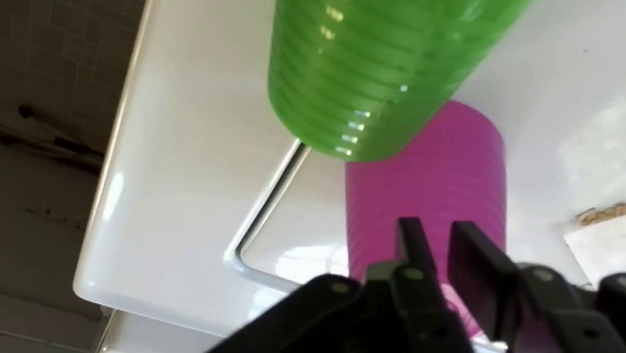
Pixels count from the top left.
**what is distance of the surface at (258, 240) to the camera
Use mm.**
311 millimetres.

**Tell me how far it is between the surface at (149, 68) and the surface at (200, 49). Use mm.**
25 millimetres.

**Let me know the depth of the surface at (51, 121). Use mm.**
1550 millimetres.

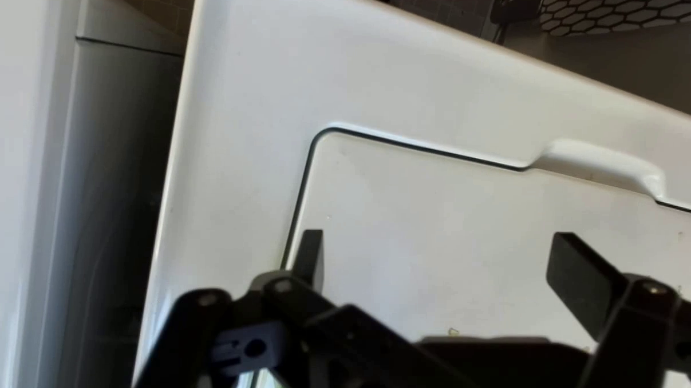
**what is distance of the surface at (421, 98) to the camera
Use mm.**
291 millimetres.

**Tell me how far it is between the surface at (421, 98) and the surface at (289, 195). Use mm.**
113 millimetres.

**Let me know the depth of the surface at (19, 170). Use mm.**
239 millimetres.

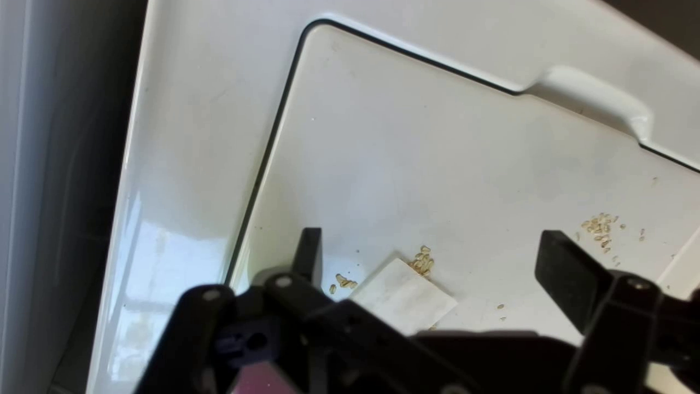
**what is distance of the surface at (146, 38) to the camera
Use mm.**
226 millimetres.

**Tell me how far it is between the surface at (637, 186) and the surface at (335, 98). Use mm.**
328 millimetres.

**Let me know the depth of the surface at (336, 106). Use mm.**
275 millimetres.

